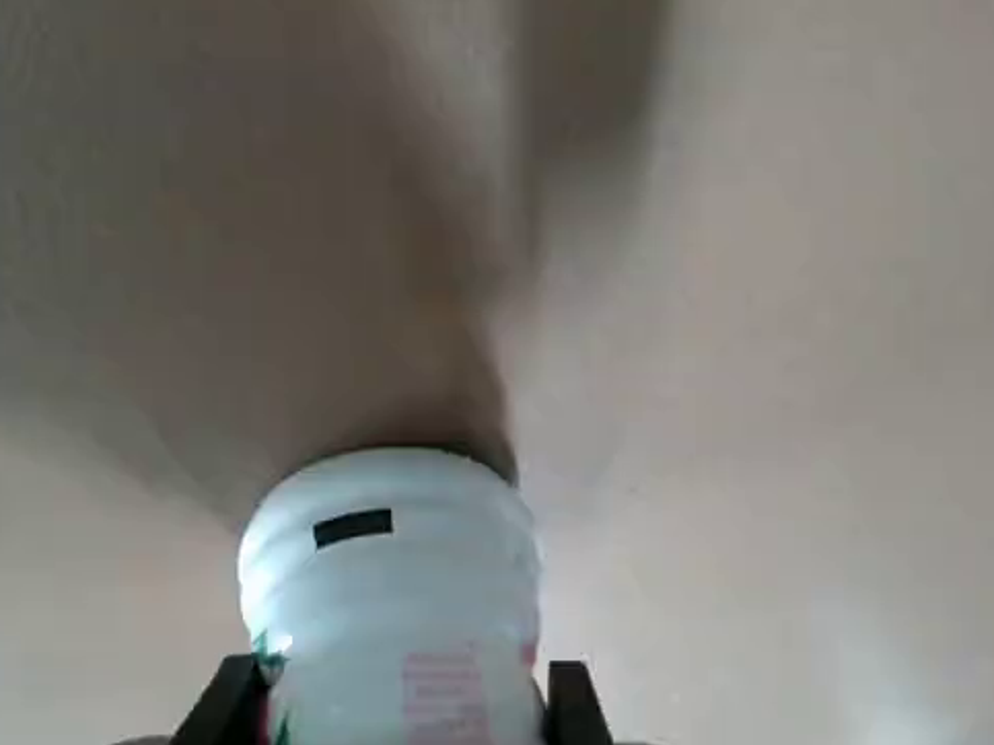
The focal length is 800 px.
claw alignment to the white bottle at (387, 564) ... left by 0 cm; up by 3 cm
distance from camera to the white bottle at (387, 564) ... 14 cm
